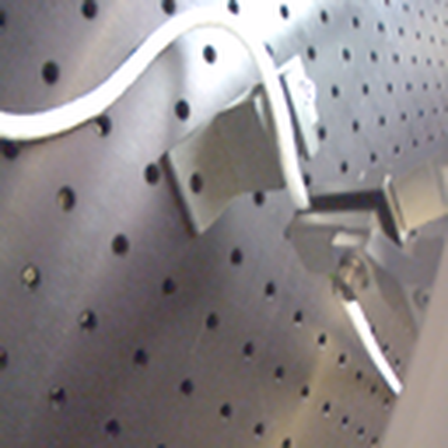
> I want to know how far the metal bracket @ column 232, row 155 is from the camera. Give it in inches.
Approximately 6.2 inches
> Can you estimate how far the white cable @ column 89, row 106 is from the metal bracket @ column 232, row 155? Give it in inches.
Approximately 2.5 inches
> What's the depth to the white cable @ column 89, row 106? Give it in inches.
Approximately 4.8 inches
